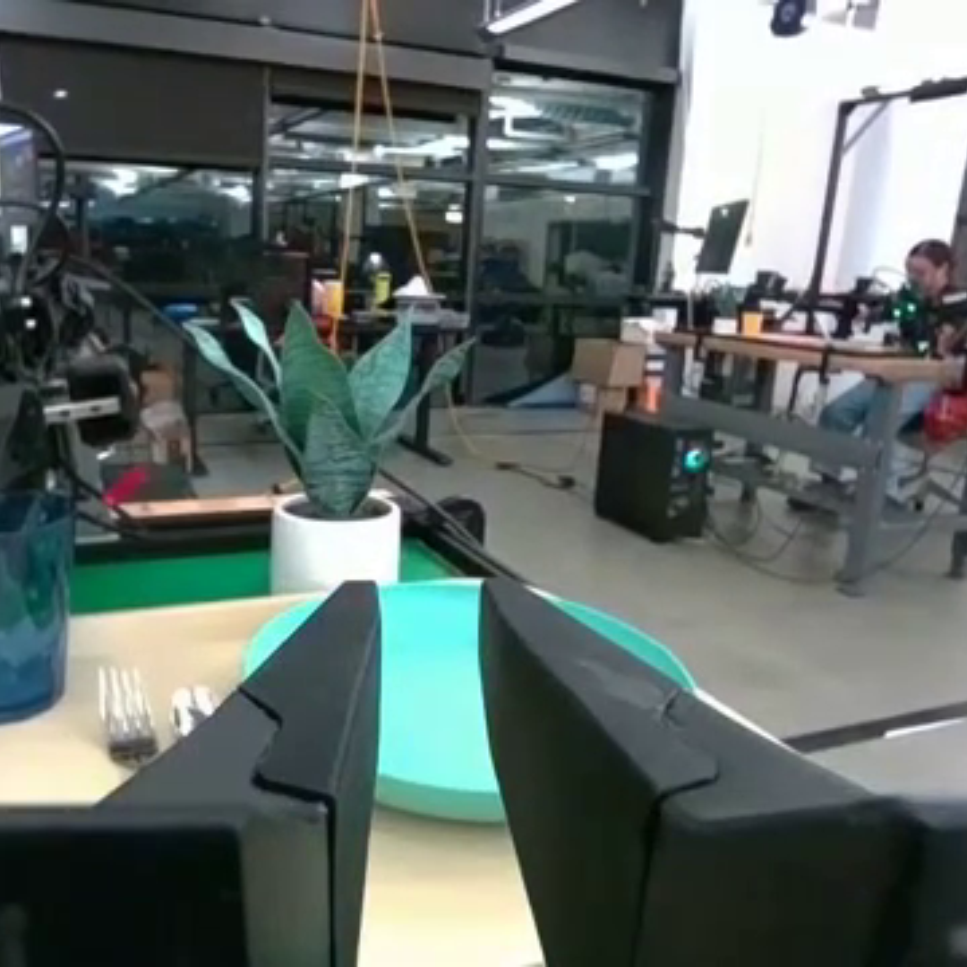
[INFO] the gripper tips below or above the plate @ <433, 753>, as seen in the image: above
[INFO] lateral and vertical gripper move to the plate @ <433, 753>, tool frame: right by 0.02m, down by 0.24m
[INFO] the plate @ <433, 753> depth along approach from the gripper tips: 0.28m
